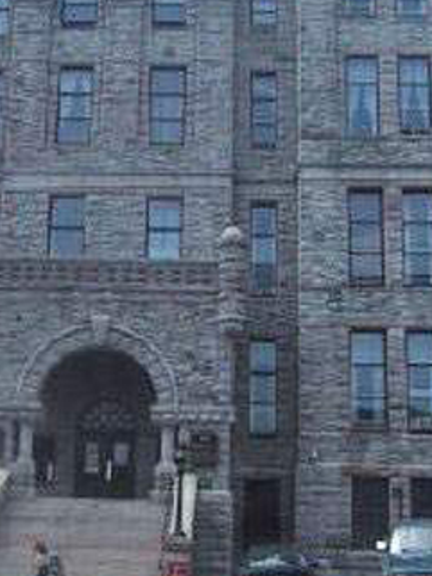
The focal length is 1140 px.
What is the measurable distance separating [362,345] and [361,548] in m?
5.49

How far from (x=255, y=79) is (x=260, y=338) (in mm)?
8199

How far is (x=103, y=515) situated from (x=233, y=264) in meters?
7.25

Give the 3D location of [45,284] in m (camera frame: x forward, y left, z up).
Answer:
(30.28, 4.57, 0.09)

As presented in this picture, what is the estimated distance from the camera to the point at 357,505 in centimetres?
3126

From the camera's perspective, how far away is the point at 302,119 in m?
33.7

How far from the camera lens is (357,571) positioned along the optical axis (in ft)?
100

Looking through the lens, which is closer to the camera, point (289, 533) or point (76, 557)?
point (76, 557)

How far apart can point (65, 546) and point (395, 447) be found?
9.77 metres

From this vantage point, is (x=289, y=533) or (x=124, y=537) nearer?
(x=124, y=537)

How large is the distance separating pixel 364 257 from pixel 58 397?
31.6 feet

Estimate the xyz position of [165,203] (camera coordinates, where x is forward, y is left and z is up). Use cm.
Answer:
(3366, 149, 250)

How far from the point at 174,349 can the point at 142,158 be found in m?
6.85

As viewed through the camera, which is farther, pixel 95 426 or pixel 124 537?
pixel 95 426

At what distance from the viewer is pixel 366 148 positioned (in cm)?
3351

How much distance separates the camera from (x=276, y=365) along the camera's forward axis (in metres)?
33.0

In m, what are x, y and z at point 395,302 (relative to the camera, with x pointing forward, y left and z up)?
(32.45, -5.01, -0.39)

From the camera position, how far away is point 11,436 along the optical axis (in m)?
29.5

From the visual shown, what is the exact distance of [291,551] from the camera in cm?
2463

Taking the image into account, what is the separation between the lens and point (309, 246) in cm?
3285

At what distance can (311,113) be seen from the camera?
33.8m
